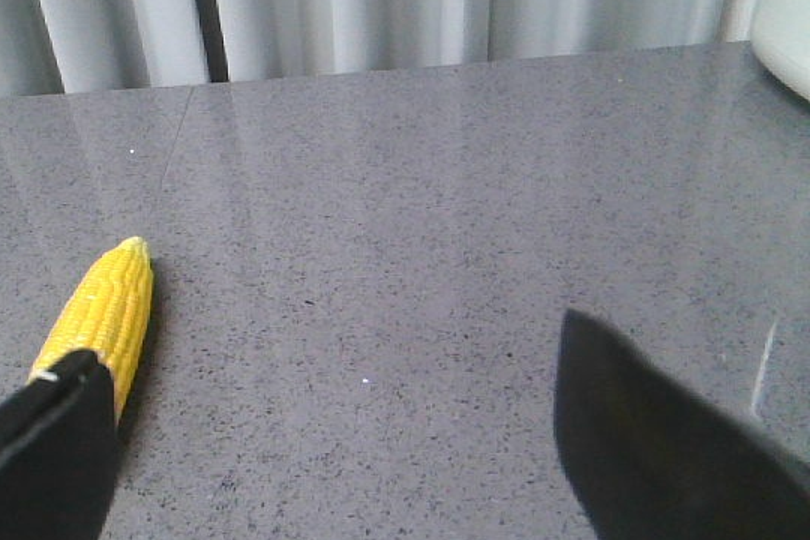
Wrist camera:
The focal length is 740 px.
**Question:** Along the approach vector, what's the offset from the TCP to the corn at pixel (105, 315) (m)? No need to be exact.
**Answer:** About 0.25 meters, forward only.

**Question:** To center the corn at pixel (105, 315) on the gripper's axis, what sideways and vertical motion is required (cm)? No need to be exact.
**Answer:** It's 12 centimeters to the left and 13 centimeters down in the gripper's frame.

